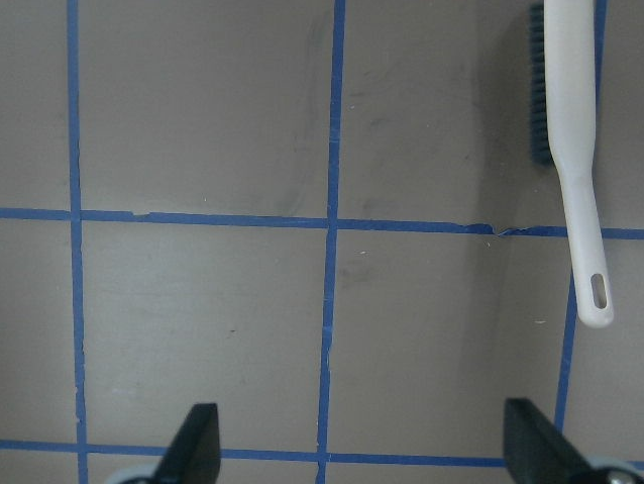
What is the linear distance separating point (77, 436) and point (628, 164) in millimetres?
607

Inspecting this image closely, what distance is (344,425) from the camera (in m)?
0.476

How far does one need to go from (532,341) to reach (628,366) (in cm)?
10.2

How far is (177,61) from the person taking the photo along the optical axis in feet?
1.403

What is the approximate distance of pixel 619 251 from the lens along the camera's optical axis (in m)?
0.446

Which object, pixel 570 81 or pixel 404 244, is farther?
pixel 404 244

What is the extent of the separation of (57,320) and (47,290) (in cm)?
3.1

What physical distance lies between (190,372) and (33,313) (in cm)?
16.5

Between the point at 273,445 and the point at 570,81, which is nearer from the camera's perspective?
the point at 570,81

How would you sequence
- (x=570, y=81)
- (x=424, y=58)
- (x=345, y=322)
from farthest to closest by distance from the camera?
1. (x=345, y=322)
2. (x=424, y=58)
3. (x=570, y=81)

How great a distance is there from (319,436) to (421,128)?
0.321m

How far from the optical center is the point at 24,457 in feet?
1.599

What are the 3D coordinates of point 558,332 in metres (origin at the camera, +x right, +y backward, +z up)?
(0.234, -0.459, -0.090)

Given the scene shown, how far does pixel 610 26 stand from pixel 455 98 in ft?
0.500

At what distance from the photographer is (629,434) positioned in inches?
18.60

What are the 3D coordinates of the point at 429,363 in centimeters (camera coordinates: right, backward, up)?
(10.7, -46.5, -12.1)

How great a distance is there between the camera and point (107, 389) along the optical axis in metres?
0.475

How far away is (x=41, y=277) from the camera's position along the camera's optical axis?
45.9 cm

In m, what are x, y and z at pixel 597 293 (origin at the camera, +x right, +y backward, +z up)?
(0.221, -0.372, -0.041)

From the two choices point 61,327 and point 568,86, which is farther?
point 61,327

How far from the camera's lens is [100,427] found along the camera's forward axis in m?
0.481

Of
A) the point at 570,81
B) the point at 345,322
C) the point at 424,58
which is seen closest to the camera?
the point at 570,81

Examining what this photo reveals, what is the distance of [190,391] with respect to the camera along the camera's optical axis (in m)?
0.474
